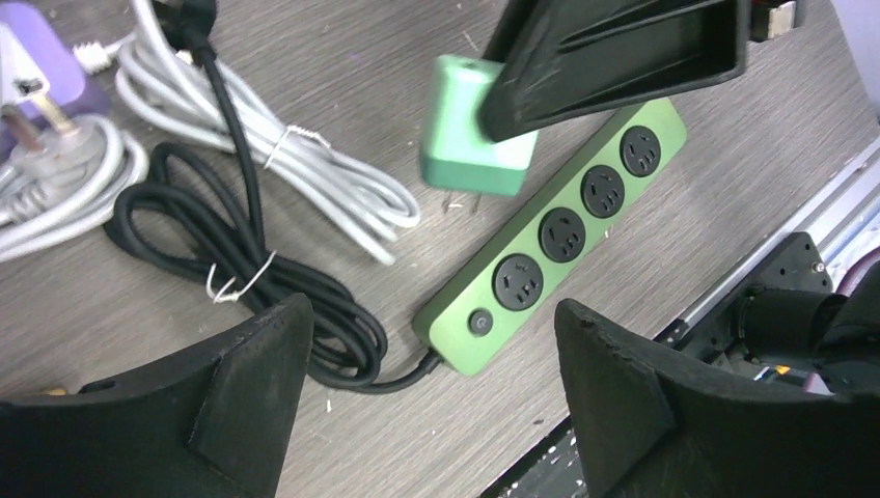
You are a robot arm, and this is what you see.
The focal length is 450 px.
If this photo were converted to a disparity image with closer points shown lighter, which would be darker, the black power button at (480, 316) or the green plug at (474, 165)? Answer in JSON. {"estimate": "the black power button"}
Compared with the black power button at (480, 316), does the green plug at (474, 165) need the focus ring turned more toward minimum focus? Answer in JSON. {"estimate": "yes"}
